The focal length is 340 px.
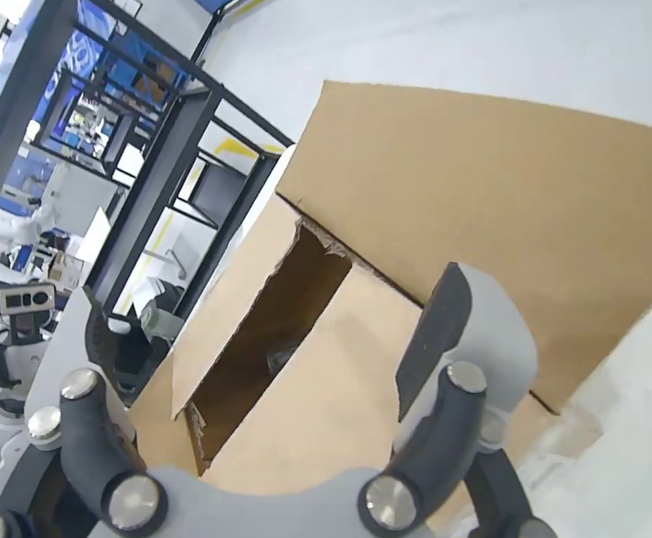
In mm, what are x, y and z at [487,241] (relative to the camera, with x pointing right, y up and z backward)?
(80, 12, -181)

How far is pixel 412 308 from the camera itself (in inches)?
7.87

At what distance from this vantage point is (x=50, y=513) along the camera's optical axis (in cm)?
6.3

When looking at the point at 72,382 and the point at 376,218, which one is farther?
the point at 376,218

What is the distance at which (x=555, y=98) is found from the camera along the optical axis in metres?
0.987

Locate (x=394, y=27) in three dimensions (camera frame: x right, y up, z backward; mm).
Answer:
(326, 1118, -1571)

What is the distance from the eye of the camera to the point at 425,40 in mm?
1405

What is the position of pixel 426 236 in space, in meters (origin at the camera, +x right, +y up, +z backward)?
(0.058, 0.017, -0.209)

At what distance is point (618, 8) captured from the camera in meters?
0.946

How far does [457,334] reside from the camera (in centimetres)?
8.3

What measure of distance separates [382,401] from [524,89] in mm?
1197

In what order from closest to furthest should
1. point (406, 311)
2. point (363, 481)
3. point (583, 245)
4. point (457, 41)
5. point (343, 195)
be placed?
point (363, 481) < point (583, 245) < point (406, 311) < point (343, 195) < point (457, 41)

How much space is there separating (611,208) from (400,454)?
5.56 inches

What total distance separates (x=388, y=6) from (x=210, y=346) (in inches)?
77.60

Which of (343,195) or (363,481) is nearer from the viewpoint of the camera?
(363,481)

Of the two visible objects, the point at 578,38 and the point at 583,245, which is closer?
the point at 583,245

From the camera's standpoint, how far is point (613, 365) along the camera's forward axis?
0.266 meters

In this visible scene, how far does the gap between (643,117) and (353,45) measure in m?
1.348

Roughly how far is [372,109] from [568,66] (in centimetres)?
108.3

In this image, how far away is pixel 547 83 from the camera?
101.5 centimetres

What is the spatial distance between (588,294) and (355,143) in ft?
0.600

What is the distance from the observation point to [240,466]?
22.5 cm

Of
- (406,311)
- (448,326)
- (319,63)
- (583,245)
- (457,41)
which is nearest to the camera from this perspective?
(448,326)
